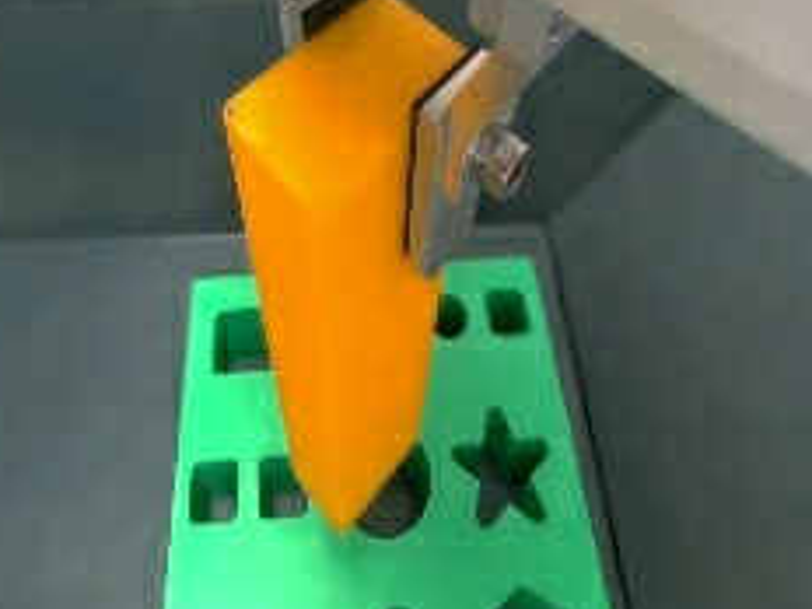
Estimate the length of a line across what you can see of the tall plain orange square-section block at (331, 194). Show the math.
Real size ~ 16.0 cm
Edge pixels: (304, 484), (349, 11)
Size in the image = sqrt((349 - 304)**2 + (484 - 11)**2) = 475 px
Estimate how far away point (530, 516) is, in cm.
32.1
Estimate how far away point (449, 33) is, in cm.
36.5
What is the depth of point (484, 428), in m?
0.343
